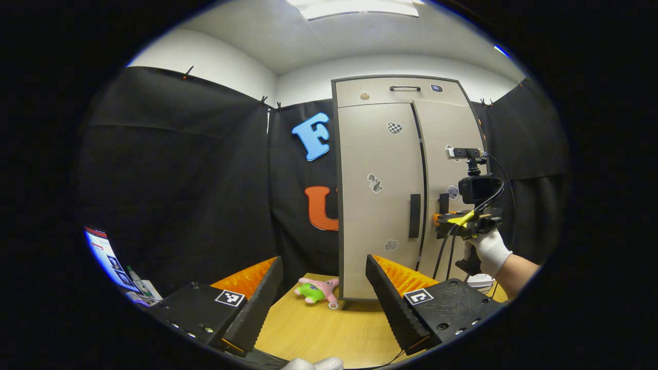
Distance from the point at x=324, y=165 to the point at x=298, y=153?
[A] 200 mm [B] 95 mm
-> [A]
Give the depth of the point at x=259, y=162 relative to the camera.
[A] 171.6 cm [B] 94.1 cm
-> [B]
